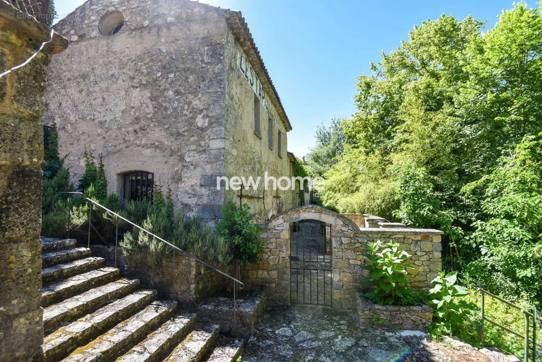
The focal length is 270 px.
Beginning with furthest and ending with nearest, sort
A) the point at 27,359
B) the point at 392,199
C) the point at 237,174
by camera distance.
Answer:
the point at 392,199 → the point at 237,174 → the point at 27,359

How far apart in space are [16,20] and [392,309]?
6302 mm

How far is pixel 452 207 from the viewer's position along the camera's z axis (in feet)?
31.1

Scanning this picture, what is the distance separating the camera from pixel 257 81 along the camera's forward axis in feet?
29.3

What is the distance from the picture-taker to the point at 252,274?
6.16m

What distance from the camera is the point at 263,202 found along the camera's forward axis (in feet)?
31.3

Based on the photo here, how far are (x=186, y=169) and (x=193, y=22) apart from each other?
11.6 ft

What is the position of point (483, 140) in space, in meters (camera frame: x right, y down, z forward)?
(7.42, -1.43, 9.26)

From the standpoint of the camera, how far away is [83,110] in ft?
22.9

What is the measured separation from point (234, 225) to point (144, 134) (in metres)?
3.31

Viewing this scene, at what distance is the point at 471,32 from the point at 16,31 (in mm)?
17621

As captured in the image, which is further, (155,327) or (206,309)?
(206,309)

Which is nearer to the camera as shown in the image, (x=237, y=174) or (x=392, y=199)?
(x=237, y=174)

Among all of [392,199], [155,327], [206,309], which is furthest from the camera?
[392,199]

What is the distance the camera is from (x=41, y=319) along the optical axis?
7.32ft

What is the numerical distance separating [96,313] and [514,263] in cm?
917

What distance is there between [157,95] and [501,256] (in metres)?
9.66

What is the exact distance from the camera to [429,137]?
33.1 ft

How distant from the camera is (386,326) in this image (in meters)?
4.98

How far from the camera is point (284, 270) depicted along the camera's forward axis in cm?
602

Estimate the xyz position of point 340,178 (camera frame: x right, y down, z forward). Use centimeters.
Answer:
(358, -15, 1370)

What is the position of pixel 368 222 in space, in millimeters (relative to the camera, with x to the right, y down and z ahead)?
(3176, 1355, 8695)

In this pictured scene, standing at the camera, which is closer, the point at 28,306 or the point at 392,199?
the point at 28,306
